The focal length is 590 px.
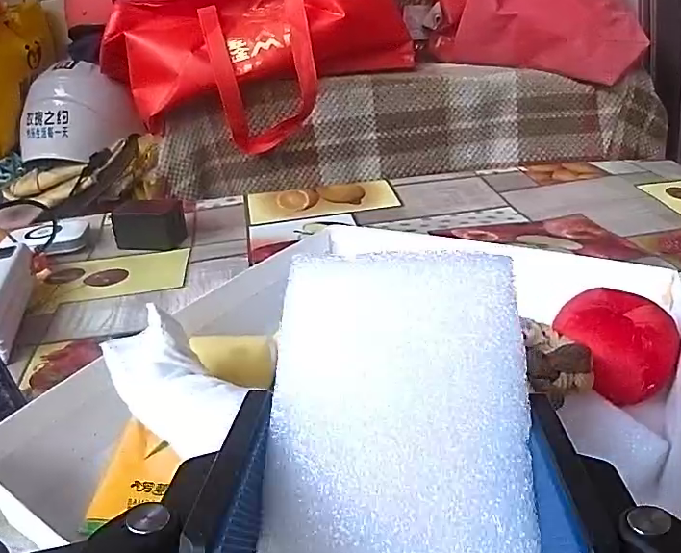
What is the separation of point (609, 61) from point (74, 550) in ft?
2.702

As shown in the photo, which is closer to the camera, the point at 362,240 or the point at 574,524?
the point at 574,524

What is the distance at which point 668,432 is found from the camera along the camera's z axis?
0.225 meters

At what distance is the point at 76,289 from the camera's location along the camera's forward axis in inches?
18.13

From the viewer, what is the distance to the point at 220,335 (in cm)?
33.1

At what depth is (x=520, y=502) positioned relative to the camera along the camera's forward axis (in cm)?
9.6

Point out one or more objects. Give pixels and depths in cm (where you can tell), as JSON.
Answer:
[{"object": "white cardboard box", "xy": [675, 409]}, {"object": "white cloth", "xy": [157, 380], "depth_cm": 21.2}, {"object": "black charger", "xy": [149, 223], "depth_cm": 53.2}, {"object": "white foam block", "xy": [397, 457], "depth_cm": 10.2}, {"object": "red soft ball", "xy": [622, 341], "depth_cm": 24.7}]

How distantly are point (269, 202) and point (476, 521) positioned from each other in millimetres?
553

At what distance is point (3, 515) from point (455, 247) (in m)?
0.317

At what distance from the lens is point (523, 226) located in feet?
1.742

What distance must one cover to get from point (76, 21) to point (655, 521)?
0.950 m

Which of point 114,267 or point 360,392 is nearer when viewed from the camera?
point 360,392

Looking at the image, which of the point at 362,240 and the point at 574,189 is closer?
the point at 362,240

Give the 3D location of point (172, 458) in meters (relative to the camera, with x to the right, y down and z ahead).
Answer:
(-0.065, 0.069, 0.213)

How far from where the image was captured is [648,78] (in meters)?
0.747

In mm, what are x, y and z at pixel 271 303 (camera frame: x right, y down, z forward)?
(-44, 17, 373)

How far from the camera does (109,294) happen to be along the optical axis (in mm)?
447

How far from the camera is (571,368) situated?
0.742 feet
